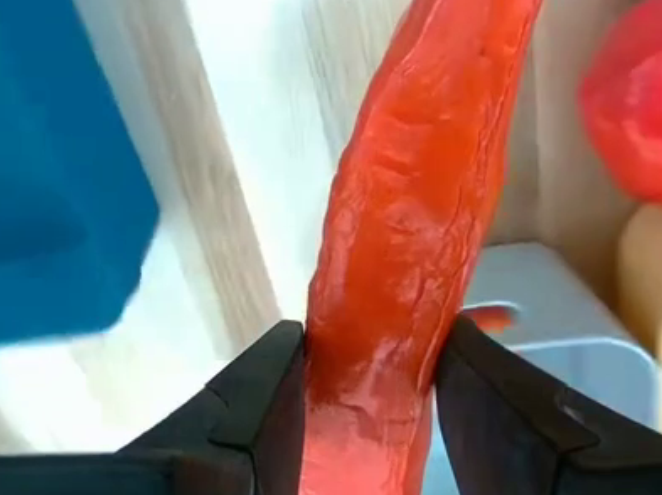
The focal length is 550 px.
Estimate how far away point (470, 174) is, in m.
0.089
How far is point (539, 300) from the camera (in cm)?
20.5
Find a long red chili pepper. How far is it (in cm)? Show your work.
Location: (418, 180)
Endpoints: (328, 218), (476, 257)
Size in the image = √((476 - 328)² + (257 - 218)²) = 153 px
Physical size ≈ 2.6 cm
Depth = focal length × physical size / size in the image = 550 × 2.6 / 153 = 9.3 cm
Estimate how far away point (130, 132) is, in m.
0.246
